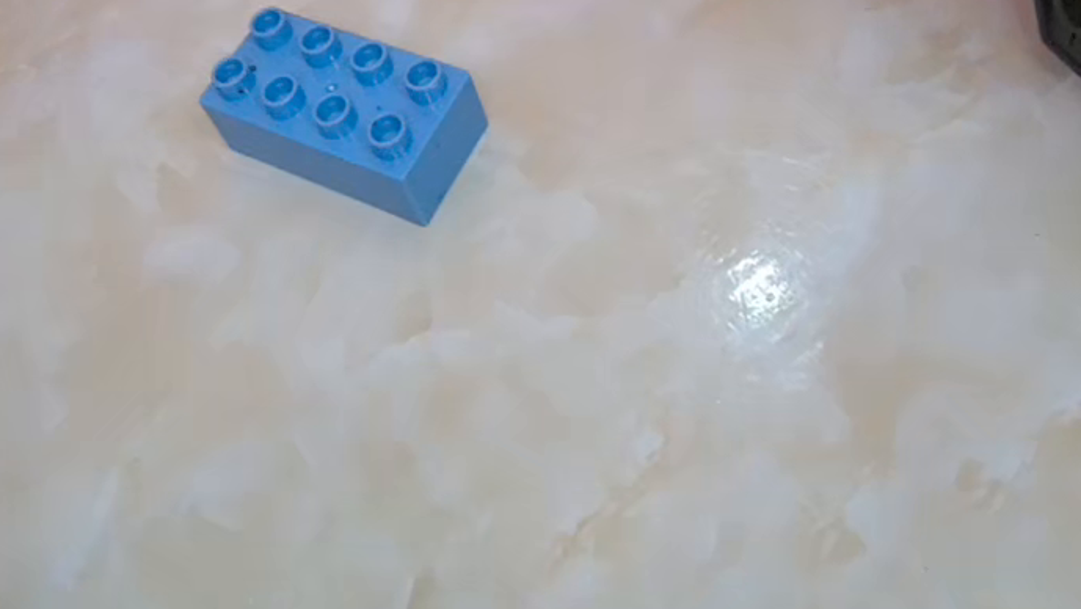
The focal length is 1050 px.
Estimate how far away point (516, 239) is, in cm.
24.6
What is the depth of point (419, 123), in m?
0.246
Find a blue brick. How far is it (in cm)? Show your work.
Position in the image: (338, 109)
Endpoints: (221, 61), (466, 158)
Span in pixels = sqrt((466 - 221)**2 + (158 - 61)**2) = 264 px
True span ~ 6.7 cm
Distance = focal length * true span / span in pixels = 1050 * 6.7 / 264 = 26.6 cm
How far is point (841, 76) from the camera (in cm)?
25.5
